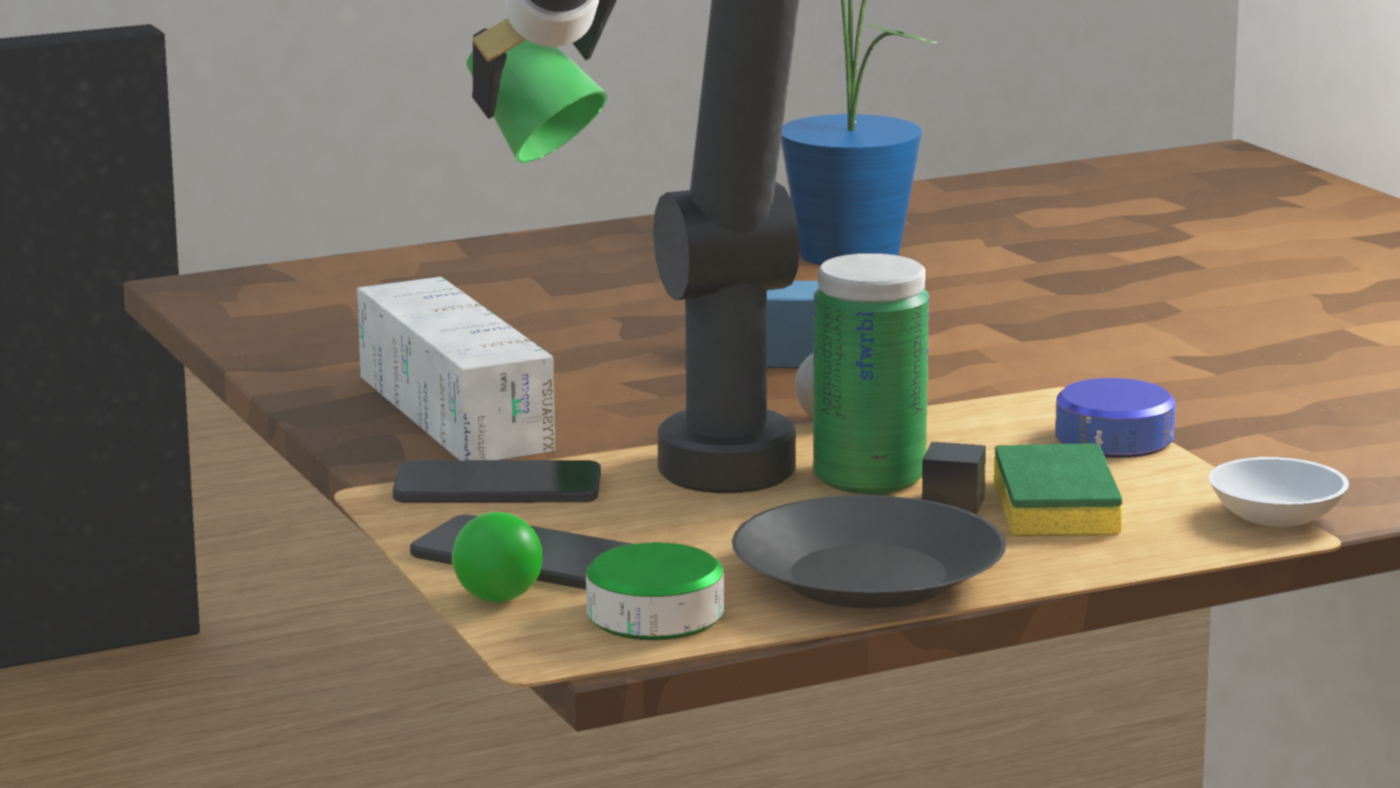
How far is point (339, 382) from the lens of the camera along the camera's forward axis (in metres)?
2.475

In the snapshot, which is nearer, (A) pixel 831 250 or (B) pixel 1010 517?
(B) pixel 1010 517

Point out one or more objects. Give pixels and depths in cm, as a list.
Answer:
- phone [497, 481]: 222.7 cm
- bowl [1278, 490]: 220.0 cm

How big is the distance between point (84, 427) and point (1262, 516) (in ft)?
6.850

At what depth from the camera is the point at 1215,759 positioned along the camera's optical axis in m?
3.401

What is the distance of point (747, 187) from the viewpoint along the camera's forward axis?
2.159m

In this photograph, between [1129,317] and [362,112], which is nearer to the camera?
[1129,317]

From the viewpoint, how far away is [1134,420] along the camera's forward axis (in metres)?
2.277

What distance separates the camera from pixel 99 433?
12.834 feet

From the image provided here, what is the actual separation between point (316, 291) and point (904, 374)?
69.5 cm

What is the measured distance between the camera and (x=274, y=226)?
540.8cm

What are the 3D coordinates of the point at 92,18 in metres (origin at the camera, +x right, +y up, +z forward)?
(-1.019, 0.630, 5.421)

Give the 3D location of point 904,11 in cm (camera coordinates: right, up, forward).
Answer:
(30.9, 57.8, 488.2)

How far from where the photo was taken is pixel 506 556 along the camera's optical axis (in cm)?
200.5

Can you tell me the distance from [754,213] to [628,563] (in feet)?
0.970

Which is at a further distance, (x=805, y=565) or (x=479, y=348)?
(x=479, y=348)

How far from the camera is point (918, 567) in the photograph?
2.078 metres

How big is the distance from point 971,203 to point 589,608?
1071 mm
